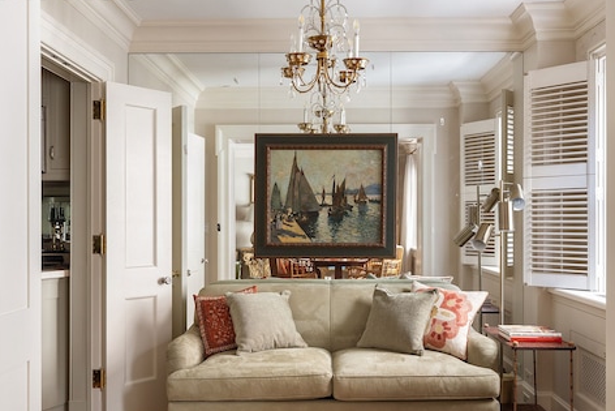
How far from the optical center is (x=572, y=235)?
12.3 ft

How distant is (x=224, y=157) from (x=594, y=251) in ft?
8.18

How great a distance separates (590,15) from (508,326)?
1929mm

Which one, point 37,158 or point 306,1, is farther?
point 306,1

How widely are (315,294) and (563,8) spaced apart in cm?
242

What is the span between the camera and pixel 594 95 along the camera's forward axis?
3.67 meters

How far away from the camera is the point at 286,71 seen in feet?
11.0

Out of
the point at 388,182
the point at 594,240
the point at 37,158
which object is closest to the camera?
the point at 37,158

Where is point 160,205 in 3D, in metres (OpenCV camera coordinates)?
(-0.97, 0.00, 4.17)

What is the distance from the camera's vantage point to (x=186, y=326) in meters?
4.38

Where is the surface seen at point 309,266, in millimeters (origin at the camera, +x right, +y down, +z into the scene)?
(15, 428, 4338)

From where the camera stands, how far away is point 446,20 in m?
4.28

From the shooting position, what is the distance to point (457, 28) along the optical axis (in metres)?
4.31

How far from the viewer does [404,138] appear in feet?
14.2

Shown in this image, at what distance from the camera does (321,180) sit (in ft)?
14.2

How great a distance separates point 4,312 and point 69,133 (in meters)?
2.42

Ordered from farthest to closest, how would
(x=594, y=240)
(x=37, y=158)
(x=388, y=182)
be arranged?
(x=388, y=182) → (x=594, y=240) → (x=37, y=158)

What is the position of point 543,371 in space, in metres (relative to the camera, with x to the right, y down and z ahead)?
(1.58, 1.10, 4.08)

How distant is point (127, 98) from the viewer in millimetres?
3994

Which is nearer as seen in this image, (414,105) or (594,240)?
(594,240)

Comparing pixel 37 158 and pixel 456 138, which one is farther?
pixel 456 138

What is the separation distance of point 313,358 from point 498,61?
244 centimetres

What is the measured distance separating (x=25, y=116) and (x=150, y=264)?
2.05 meters
